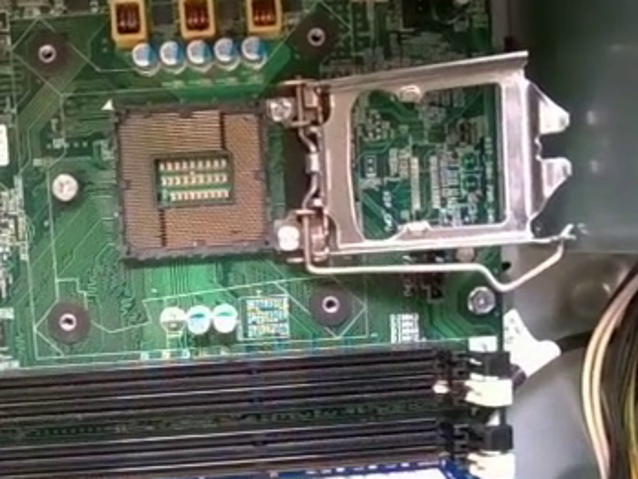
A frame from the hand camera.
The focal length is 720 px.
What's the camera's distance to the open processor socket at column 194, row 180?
20.3cm
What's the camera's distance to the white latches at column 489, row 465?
19.4cm
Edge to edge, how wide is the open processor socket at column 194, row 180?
4.0cm
